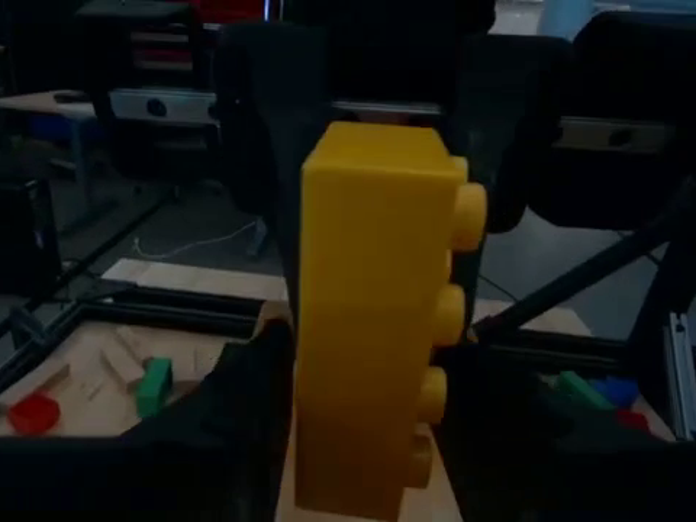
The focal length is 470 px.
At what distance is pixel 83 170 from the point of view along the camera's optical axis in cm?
308.0

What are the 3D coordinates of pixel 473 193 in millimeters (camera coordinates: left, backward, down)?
(-19, -74, -10)

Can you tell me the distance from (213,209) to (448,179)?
140.48 inches

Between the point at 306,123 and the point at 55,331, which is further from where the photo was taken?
the point at 55,331

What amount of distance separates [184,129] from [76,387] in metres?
0.45

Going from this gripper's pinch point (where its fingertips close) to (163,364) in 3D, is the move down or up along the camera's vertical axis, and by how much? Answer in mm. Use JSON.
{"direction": "down", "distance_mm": 93}

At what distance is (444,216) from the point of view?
0.07 meters

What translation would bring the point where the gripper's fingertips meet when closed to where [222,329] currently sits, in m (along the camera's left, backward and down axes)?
(0.169, -0.500, 0.071)

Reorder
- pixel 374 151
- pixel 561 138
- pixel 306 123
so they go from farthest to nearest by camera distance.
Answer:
pixel 561 138, pixel 306 123, pixel 374 151

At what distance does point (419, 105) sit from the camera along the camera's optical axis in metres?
0.15

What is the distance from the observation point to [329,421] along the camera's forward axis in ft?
0.28

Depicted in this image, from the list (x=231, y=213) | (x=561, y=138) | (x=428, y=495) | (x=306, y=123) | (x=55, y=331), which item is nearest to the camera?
(x=306, y=123)

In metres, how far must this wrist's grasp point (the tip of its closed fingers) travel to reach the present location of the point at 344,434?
0.03

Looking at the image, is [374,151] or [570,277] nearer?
[374,151]

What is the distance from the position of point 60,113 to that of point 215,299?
2.58 meters

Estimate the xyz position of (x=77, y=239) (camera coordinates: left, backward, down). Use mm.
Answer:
(1643, -2742, -128)

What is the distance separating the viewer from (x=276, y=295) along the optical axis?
0.72 m

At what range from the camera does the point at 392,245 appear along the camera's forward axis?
7.4 centimetres

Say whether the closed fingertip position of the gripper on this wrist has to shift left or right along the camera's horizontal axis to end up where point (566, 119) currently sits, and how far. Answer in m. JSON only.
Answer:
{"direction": "right", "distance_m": 0.062}

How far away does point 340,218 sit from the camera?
0.07m

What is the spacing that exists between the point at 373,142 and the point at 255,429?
0.163 feet

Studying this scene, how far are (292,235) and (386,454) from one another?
0.05 m

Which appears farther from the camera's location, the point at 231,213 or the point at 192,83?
the point at 231,213

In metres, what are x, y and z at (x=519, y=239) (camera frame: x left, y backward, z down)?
(-1.268, -3.559, -0.155)

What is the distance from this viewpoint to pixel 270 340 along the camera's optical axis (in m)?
0.09

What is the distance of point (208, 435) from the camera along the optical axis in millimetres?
57

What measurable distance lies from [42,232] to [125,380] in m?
2.05
